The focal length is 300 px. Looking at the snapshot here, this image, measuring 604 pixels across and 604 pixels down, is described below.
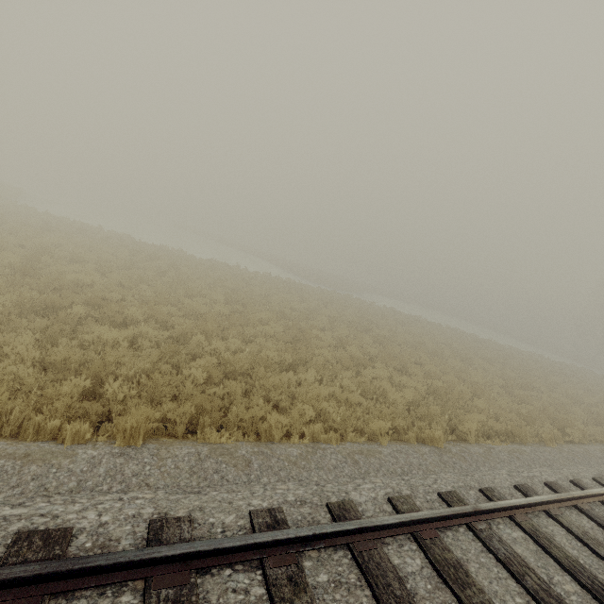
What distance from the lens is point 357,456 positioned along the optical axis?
18.2ft

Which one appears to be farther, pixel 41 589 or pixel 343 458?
pixel 343 458

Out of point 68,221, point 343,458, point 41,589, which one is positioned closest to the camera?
point 41,589

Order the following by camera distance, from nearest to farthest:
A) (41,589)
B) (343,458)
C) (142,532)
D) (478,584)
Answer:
(41,589), (142,532), (478,584), (343,458)

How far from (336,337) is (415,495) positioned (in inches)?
379

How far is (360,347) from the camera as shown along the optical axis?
13312 millimetres

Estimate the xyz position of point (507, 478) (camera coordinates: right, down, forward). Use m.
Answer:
(4.18, 3.60, 6.14)

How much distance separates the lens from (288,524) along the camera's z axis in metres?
3.55

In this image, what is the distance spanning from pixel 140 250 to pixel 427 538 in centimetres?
2055

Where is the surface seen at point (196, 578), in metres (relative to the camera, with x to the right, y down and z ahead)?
(-0.95, 2.51, 2.74)

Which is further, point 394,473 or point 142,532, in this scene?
point 394,473

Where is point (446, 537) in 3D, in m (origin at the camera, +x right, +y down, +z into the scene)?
(2.00, 3.25, 4.17)

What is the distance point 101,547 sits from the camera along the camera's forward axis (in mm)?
2791

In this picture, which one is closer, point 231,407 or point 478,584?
point 478,584

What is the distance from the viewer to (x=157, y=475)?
3.89 metres

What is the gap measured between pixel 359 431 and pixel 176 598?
523 cm

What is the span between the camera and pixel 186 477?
4.00 m

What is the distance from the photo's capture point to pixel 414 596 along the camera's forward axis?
324 centimetres

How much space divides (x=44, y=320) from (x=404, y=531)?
8.64 meters

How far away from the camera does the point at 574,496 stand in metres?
5.80

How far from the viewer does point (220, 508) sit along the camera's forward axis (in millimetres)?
3541

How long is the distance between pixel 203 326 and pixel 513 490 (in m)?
8.56
